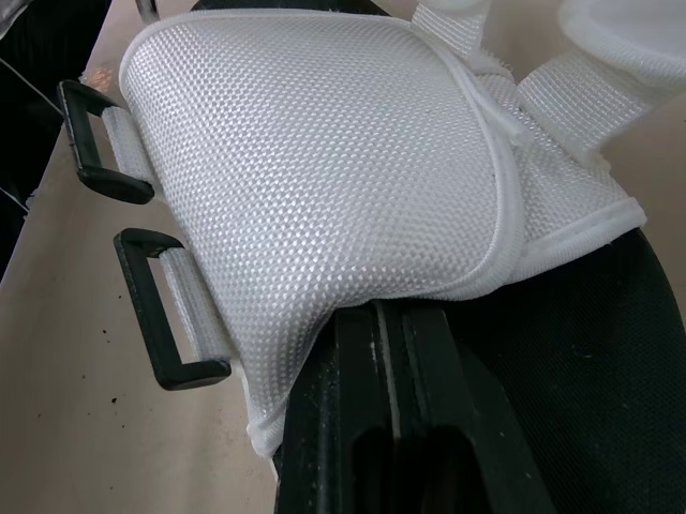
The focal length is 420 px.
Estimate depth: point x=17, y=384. 0.161 m.
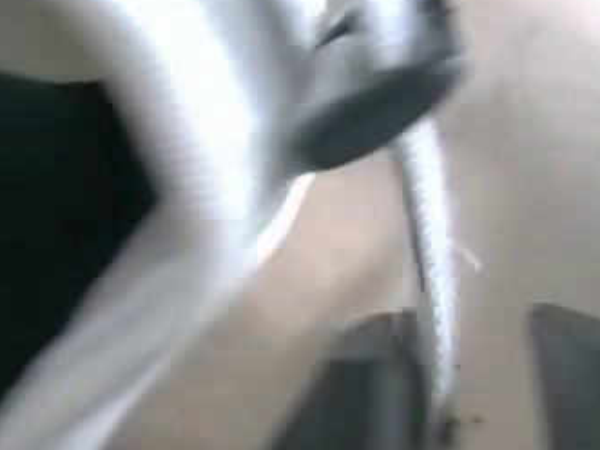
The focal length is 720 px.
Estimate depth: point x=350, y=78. 0.072 m.
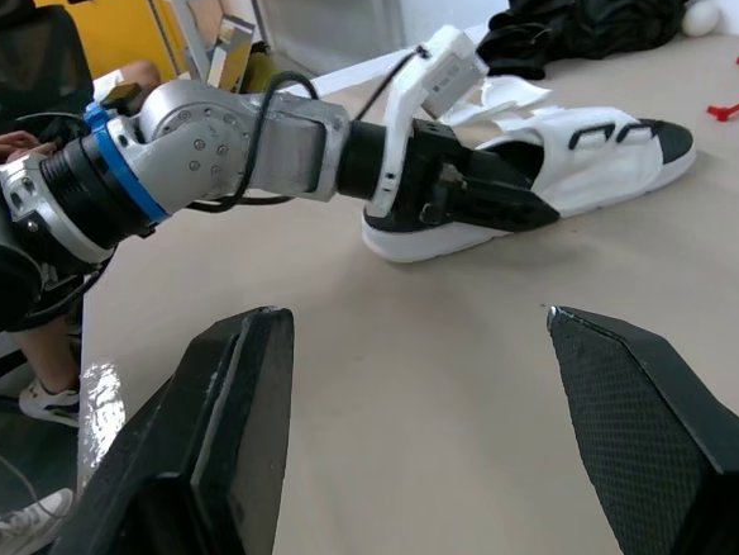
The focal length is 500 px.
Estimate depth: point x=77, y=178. 0.256 m.
